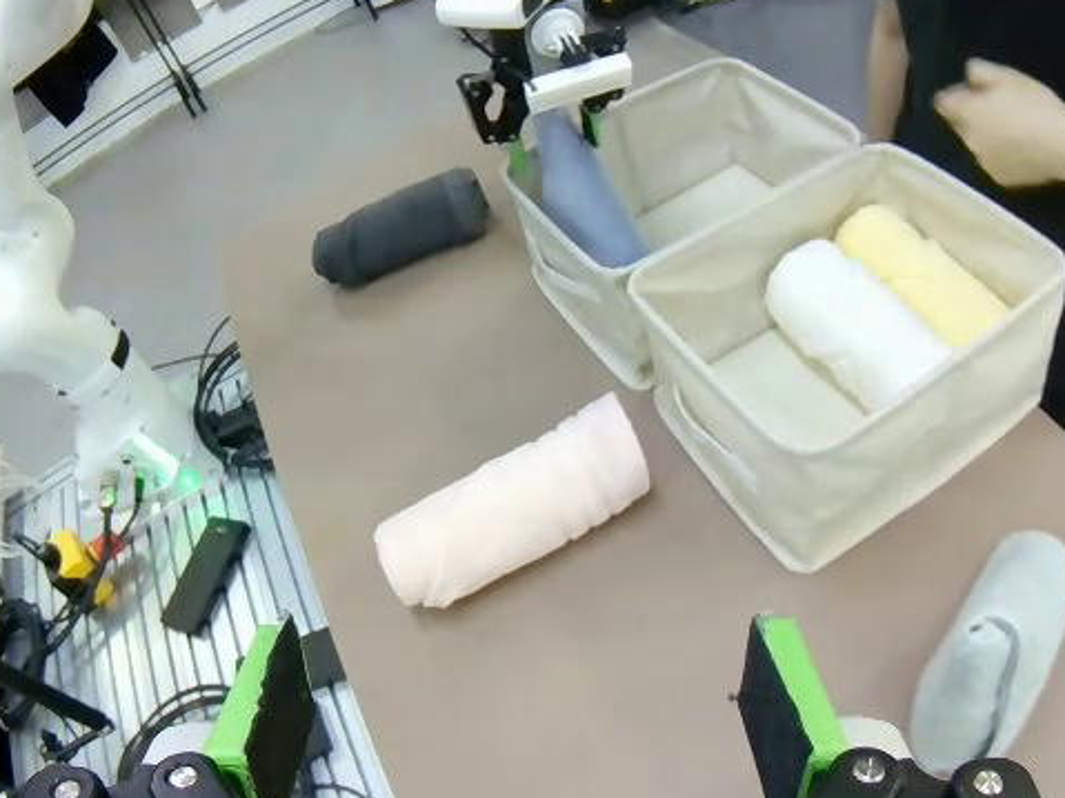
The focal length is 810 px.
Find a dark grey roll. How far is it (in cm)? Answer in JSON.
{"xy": [430, 216], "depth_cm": 87.5}
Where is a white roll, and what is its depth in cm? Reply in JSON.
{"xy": [530, 501], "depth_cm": 59.1}
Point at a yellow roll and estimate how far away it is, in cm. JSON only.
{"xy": [914, 265], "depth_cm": 60.3}
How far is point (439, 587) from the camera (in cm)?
59.0
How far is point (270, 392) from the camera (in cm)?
85.6
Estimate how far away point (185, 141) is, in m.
3.52
